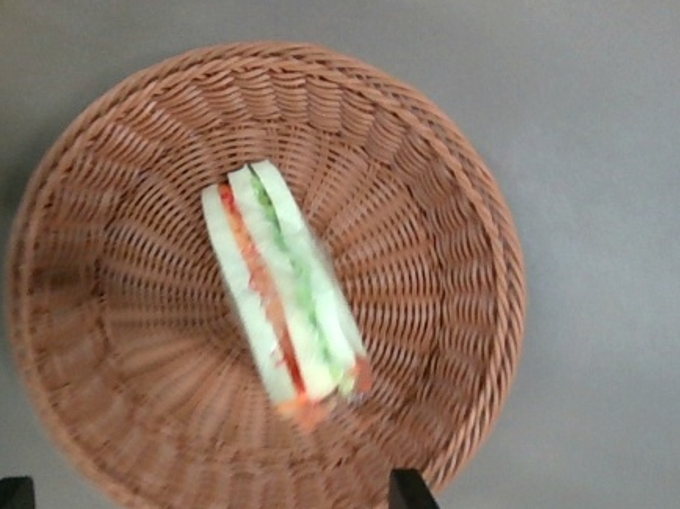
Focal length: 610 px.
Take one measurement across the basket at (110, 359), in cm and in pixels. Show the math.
Real size ≈ 28.9 cm
Opposite edges: (52, 427), (481, 159)
Apparent size = √((481 - 52)² + (427 - 159)²) = 506 px
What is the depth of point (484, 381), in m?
0.339
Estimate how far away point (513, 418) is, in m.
0.402
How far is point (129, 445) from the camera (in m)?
0.380
